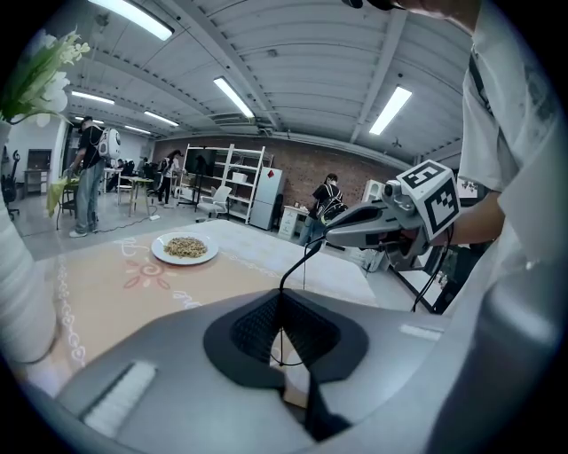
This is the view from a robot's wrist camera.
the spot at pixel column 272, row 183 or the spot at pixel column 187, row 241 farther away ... The spot at pixel column 272, row 183.
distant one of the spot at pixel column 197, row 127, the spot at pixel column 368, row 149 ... The spot at pixel column 197, row 127.
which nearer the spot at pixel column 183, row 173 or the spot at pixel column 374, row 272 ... The spot at pixel column 374, row 272.
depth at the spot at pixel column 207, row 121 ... 3.2 metres.
